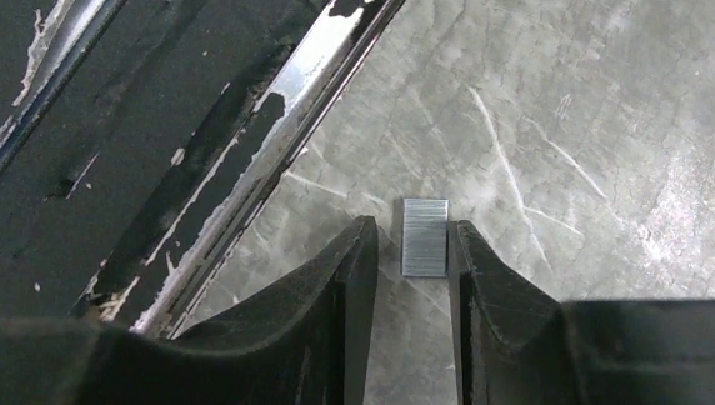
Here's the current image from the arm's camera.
Query: How far is the spot at x=358, y=165 from where the picture was taken? [inches]
Result: Roughly 6.1 inches.
Query: How far is the spot at x=141, y=129 from where the picture was taken? [inches]
Result: Roughly 6.4 inches.
Query: Please report the distance between the lens and the spot at x=159, y=159. [inches]
Result: Roughly 6.3 inches.
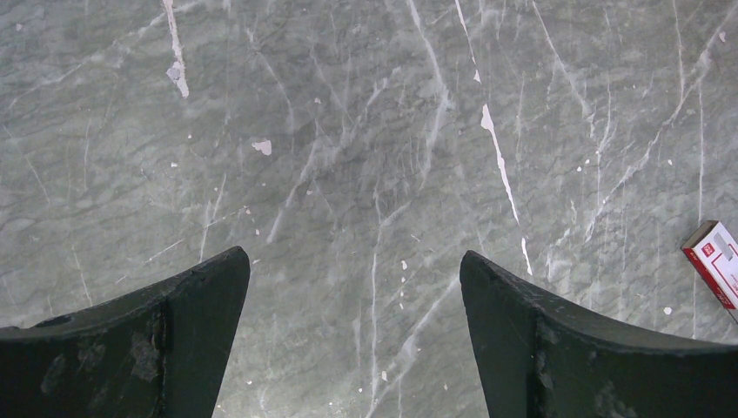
Query: How far is the spot at x=533, y=250 from where the picture was taken? [inches]
Result: Roughly 12.0 inches.
Query: How far is the spot at x=261, y=100 from where the picture was taken? [inches]
Result: Roughly 10.9 inches.
Query: Please report the distance between the lens and the spot at x=707, y=307. [inches]
Result: Roughly 12.9 inches.
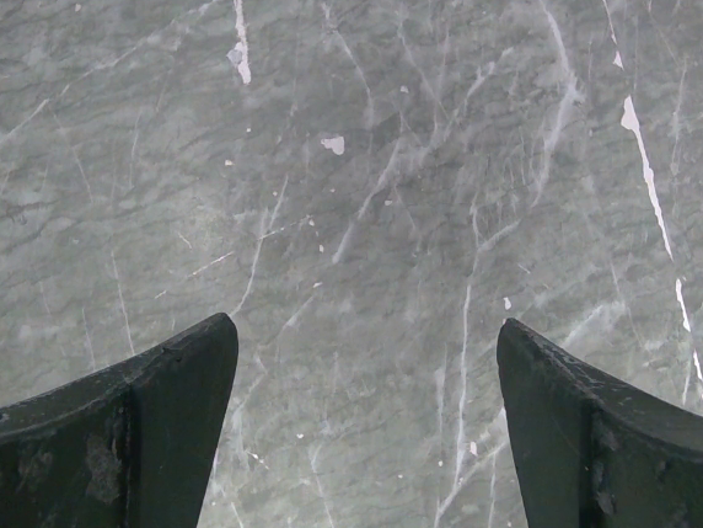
Query: How far is the spot at x=42, y=250 from where the picture was taken? [inches]
Result: Roughly 12.4 inches.
Query: How far is the spot at x=173, y=182 from where the picture was taken? [inches]
Result: Roughly 12.5 inches.
Query: Please report the distance between the lens and the spot at x=439, y=52. [inches]
Result: Roughly 12.5 inches.
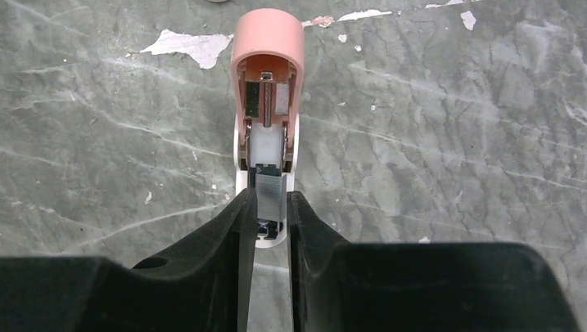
Query: How far is the spot at x=548, y=291 from where the picture was taken? [inches]
Result: Roughly 1.3 inches.
Query: How far is the spot at x=255, y=195 from where the picture was taken? [inches]
Result: Roughly 5.9 inches.
Query: Please report the distance between the lens and the spot at x=47, y=15. [inches]
Result: Roughly 6.2 inches.
